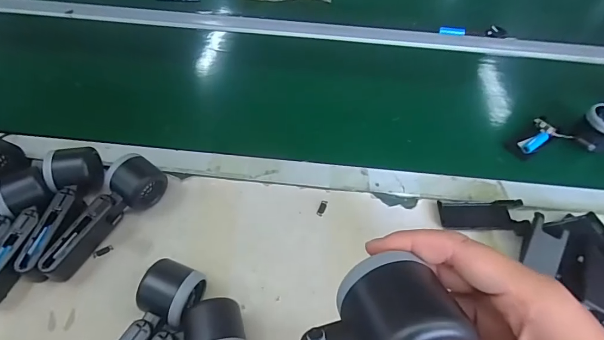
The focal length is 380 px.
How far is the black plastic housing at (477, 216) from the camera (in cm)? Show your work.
Edges: (440, 221), (529, 221)
True span ≈ 11.4 cm
Span in the image = 529 - 440 = 89 px
Distance from the camera = focal length · true span / span in the image = 380 · 11.4 / 89 = 48.7 cm
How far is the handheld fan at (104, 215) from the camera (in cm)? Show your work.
Edges: (147, 159), (54, 281)
True span ≈ 18.4 cm
Span in the image = √((147 - 54)² + (281 - 159)²) = 153 px
Distance from the camera = focal length · true span / span in the image = 380 · 18.4 / 153 = 45.7 cm
